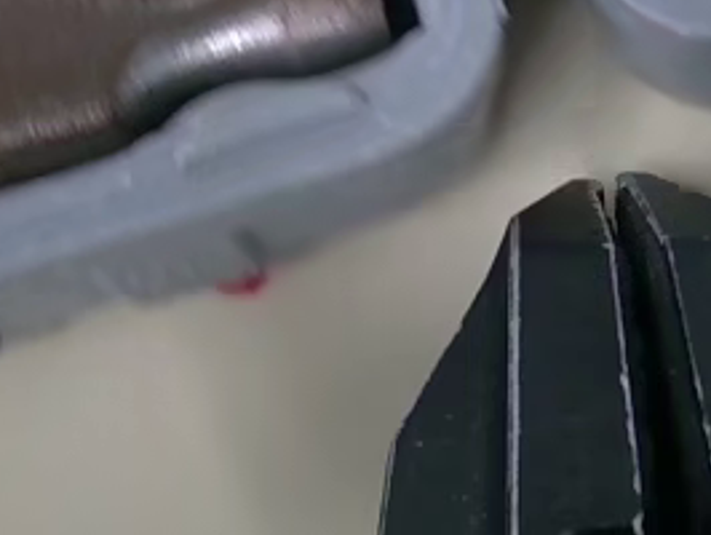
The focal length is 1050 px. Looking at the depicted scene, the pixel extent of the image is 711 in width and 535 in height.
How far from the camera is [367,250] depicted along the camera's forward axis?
0.11 metres

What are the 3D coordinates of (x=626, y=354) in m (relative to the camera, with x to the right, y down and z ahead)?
(0.017, 0.006, 0.067)

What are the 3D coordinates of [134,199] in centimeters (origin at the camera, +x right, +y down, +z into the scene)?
(-1.9, -0.6, 9.2)

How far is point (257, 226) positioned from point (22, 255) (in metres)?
0.02

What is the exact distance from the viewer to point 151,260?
9.8 cm

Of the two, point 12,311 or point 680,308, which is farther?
point 12,311

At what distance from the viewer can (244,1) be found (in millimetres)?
97

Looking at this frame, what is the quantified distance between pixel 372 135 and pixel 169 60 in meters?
0.02

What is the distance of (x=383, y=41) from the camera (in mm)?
97

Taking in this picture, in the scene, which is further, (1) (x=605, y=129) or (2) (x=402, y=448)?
(1) (x=605, y=129)

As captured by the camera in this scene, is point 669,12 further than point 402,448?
Yes

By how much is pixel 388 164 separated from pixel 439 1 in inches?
0.64

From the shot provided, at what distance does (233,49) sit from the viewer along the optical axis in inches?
3.83

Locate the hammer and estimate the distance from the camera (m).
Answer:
[4, 73], 0.101 m

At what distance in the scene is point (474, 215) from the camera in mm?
106

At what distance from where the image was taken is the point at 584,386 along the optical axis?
0.07m

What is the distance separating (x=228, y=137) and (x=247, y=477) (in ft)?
0.11

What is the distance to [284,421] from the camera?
0.346 feet
